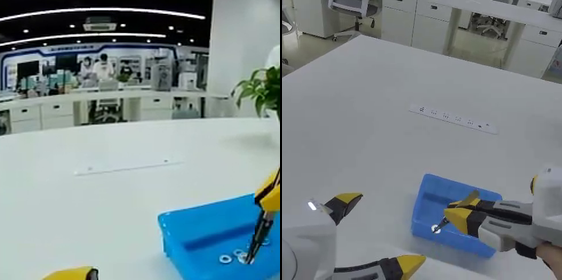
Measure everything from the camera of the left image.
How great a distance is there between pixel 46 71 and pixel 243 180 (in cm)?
546.0

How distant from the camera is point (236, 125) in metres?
1.060

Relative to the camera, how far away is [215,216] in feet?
0.999

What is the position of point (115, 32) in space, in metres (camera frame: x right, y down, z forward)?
(-0.677, -2.408, 5.120)

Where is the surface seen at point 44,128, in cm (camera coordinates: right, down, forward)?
(-106.3, -13.4, 252.1)

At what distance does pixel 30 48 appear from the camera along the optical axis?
5.222m

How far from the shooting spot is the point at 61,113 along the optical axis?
2.531m

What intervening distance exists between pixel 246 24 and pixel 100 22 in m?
3.530

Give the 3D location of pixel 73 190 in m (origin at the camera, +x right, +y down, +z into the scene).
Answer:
(-0.143, 0.100, 0.486)

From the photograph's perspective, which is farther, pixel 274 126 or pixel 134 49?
pixel 134 49

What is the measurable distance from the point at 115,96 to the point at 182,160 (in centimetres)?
233.0

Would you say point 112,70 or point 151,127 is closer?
point 151,127

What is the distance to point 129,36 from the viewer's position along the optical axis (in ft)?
16.865

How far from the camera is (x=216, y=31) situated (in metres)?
3.252

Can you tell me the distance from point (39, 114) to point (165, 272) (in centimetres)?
254.1

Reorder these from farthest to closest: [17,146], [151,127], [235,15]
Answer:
[235,15]
[151,127]
[17,146]

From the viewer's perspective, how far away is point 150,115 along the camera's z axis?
278.5cm

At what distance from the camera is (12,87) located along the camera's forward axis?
4.977 meters

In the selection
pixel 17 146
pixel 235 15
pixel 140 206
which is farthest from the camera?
pixel 235 15

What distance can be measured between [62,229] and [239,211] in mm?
276

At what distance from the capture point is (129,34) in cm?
513.8

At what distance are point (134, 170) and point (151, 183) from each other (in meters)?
0.081
